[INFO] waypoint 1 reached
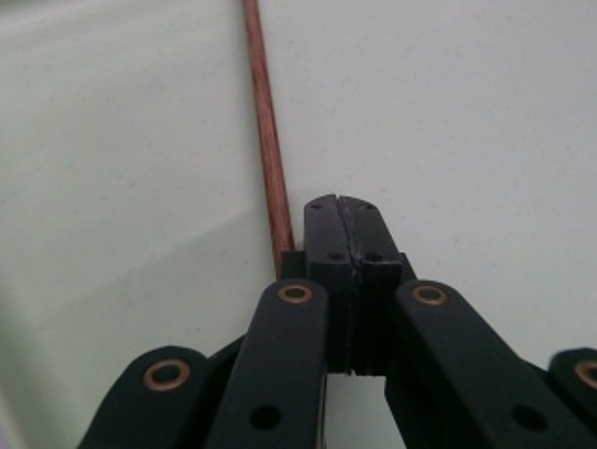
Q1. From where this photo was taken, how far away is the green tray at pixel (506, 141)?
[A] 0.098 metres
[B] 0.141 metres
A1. B

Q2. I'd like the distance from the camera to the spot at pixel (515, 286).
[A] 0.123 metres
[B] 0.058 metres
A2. A

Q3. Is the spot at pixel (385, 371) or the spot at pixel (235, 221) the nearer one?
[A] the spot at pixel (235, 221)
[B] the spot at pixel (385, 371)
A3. B

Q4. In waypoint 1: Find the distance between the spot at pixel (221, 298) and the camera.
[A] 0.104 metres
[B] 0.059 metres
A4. A

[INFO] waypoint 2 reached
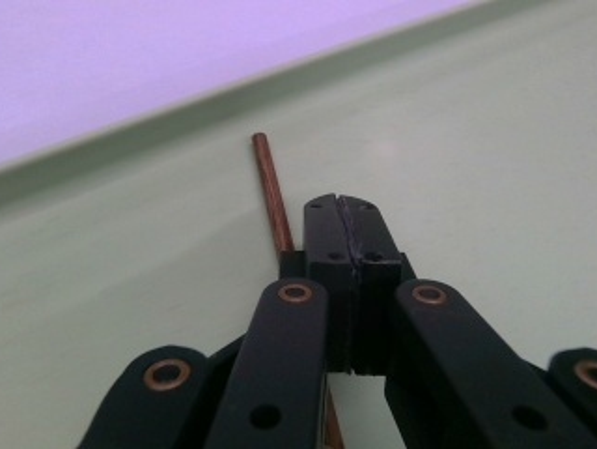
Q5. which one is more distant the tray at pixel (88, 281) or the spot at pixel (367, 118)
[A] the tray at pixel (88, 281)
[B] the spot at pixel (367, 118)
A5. B

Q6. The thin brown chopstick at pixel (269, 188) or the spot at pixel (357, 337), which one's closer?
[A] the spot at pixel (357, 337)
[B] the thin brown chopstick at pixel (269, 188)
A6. A

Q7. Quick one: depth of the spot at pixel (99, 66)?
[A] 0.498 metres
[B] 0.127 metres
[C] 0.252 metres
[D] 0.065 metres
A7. B

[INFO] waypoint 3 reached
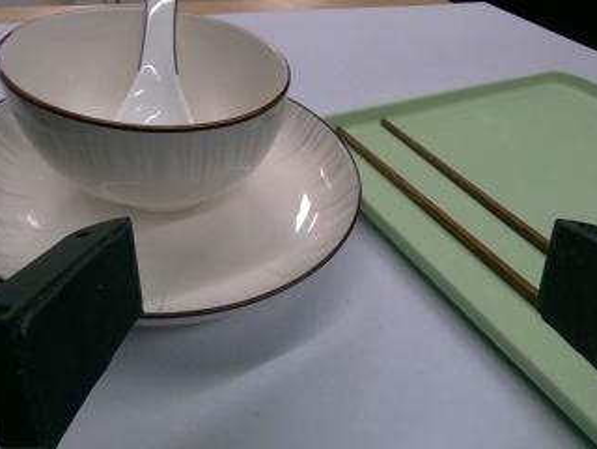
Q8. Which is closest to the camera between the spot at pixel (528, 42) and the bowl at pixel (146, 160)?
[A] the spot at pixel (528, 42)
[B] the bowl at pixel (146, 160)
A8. B

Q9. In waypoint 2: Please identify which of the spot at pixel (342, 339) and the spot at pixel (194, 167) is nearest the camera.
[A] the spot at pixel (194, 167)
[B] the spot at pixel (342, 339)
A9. B

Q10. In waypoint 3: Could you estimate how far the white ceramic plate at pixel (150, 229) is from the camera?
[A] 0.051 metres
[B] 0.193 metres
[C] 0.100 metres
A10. B

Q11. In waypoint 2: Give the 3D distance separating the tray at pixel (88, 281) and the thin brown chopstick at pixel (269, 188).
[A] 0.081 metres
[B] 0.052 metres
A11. B

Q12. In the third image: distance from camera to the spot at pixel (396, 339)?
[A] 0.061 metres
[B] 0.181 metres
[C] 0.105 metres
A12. B

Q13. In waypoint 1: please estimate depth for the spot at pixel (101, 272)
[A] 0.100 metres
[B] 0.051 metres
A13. A

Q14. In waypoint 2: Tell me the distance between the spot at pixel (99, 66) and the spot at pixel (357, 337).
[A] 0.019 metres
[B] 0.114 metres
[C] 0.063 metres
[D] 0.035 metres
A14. B

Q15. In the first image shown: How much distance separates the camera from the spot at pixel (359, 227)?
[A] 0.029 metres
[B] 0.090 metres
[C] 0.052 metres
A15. B

